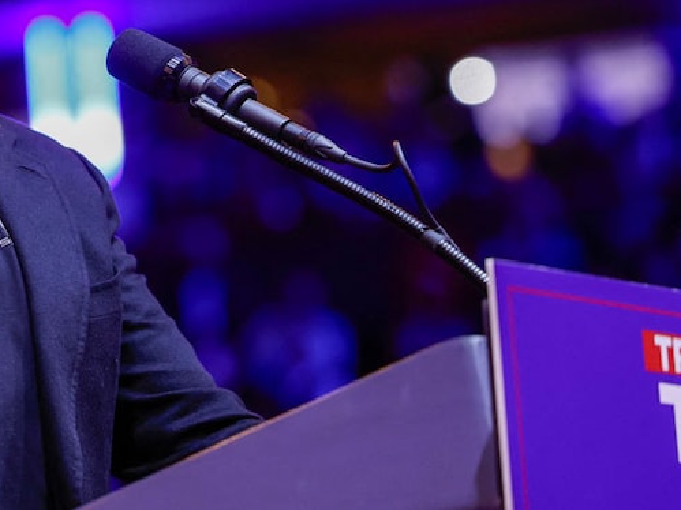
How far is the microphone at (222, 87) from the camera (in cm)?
587.6
